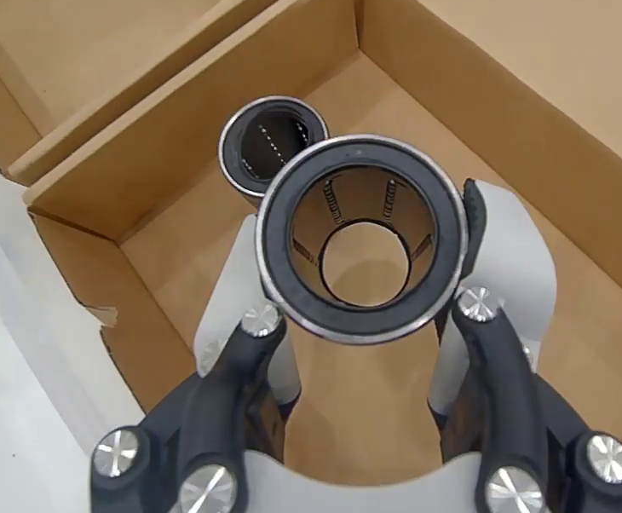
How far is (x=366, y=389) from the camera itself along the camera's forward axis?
0.222 meters

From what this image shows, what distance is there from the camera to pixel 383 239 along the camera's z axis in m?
0.236

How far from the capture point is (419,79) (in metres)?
0.235

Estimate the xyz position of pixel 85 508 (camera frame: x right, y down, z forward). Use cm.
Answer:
(-12.1, 13.5, 24.6)

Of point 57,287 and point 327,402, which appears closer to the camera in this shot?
point 57,287

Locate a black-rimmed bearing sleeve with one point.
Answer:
[364,194]

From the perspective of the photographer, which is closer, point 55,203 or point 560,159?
point 560,159

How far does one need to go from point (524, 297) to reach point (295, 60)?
20.7 cm

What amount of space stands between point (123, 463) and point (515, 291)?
0.274 ft

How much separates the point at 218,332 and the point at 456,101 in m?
0.193

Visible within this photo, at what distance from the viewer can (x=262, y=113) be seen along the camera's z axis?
192 mm

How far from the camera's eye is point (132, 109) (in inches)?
8.39

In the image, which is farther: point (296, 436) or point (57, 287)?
point (296, 436)

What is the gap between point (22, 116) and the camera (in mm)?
304

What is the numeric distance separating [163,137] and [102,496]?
19.4 cm

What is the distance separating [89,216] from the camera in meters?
0.242

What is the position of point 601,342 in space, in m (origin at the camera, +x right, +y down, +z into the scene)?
(0.155, 0.048, 0.199)

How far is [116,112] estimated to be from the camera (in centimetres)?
22.4
